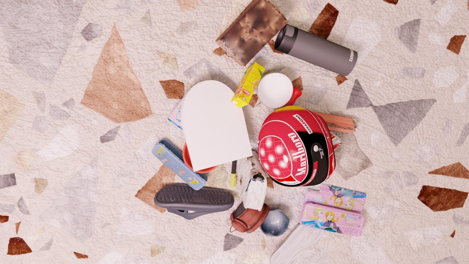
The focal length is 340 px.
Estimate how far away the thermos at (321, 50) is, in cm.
103.1
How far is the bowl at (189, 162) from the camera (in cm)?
110.5
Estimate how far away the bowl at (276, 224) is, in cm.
119.8
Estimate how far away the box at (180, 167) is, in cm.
110.6
